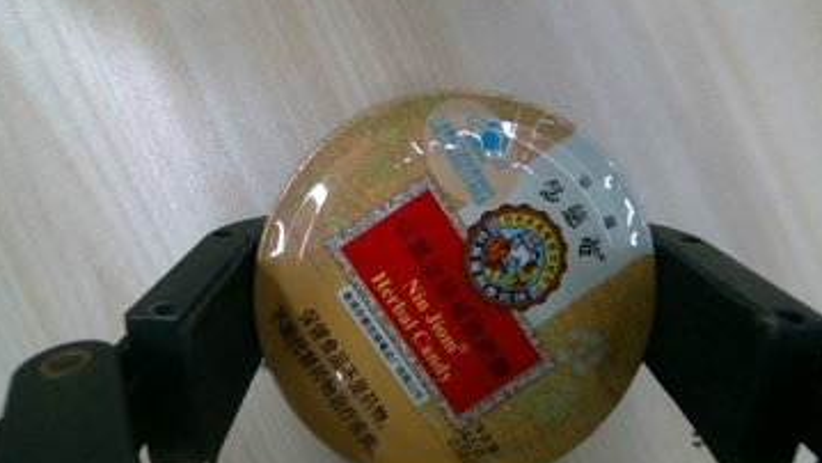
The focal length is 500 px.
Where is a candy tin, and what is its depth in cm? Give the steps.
Position in the image: (456, 260)
Edge pixels: (257, 286), (653, 286)
Span in pixels = 653 - 257 = 396 px
Real span ≈ 6.6 cm
Depth = focal length · real span / span in pixels = 500 · 6.6 / 396 = 8.3 cm
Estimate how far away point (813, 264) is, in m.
0.13
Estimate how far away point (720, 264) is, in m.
0.08
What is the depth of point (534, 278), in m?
0.08
